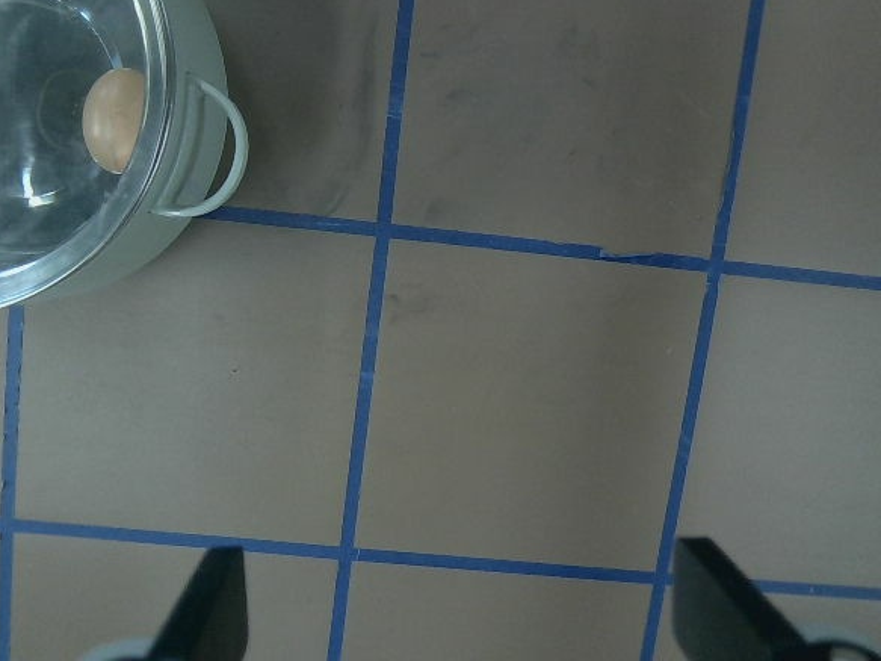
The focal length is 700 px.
Robot, how far up or down in your own frame do you need to shift to line up with the lid at (x=26, y=18)?
Answer:
up by 201 millimetres
What is the remaining forward travel for the fingers to reach the lid at (x=26, y=18)?
Answer:
around 276 millimetres
Say whether the lid at (x=26, y=18) is left of the gripper.
Answer:
yes
